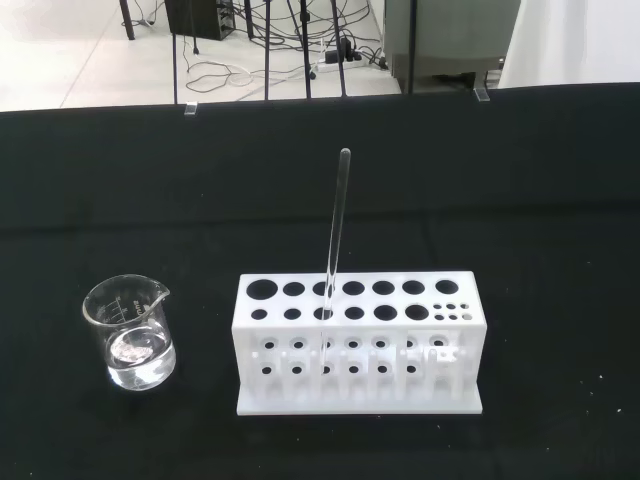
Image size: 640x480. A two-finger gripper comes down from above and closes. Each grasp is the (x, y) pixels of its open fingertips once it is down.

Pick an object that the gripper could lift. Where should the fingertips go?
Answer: [[351, 204], [353, 167]]

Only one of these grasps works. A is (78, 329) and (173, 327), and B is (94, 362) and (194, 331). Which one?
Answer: A

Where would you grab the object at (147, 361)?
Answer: [[83, 334], [178, 301]]

